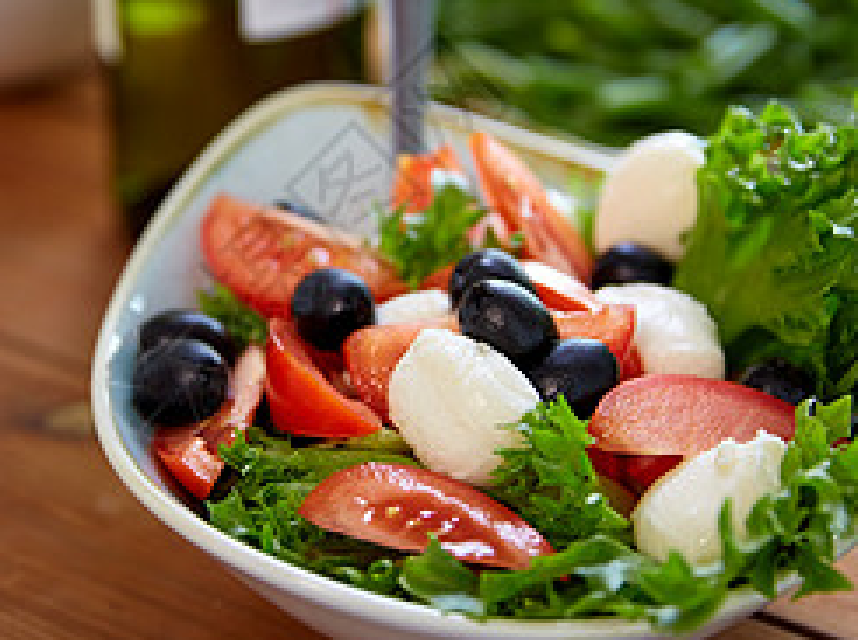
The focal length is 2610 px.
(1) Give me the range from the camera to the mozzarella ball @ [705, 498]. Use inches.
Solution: Maybe 19.5 inches.
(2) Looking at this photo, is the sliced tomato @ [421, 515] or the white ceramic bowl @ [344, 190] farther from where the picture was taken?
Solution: The white ceramic bowl is further.
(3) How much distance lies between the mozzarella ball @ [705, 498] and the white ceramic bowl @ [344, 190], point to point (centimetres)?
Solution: About 16.3 centimetres, straight-line.
